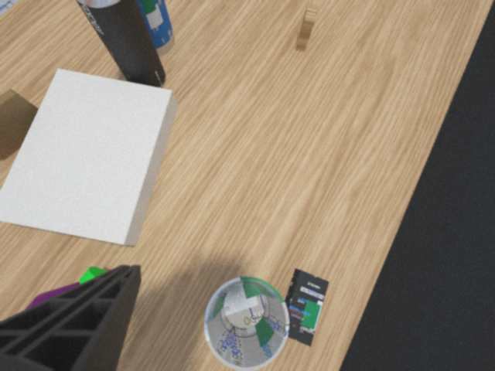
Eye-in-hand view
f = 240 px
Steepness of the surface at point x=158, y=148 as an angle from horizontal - 89°
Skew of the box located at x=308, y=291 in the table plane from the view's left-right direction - 68°
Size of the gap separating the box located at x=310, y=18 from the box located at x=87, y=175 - 20 centimeters
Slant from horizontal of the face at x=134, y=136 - 0°
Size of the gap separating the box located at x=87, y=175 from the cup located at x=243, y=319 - 11 centimeters
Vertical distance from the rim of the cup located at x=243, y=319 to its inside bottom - 7 centimeters
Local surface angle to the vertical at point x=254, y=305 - 90°
